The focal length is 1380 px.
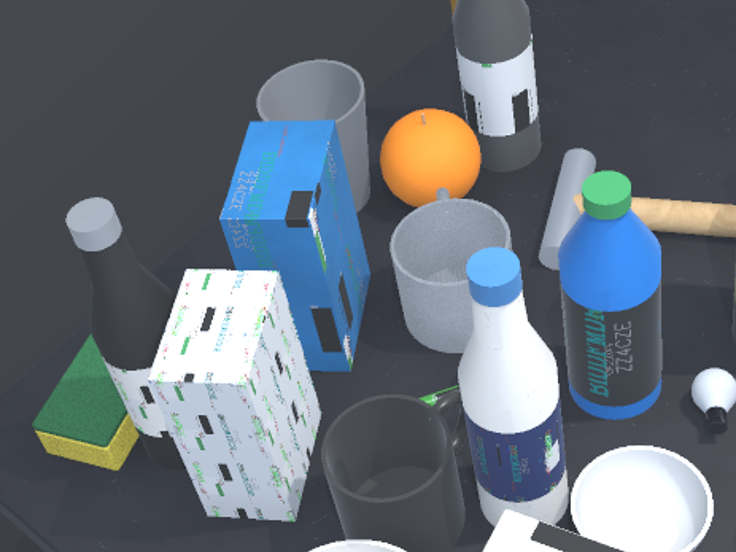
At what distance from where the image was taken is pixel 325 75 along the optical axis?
1.117 m

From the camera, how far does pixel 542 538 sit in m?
0.829

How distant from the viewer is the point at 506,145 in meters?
1.129

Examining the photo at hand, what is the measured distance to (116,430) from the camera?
98.8 cm

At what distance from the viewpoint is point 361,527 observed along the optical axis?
88.0 cm

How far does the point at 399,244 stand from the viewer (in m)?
1.024

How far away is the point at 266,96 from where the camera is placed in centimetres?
110.1

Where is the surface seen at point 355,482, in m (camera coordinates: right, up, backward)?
(-0.009, -0.142, -0.947)

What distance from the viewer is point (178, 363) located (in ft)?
2.808

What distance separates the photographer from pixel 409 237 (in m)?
1.036
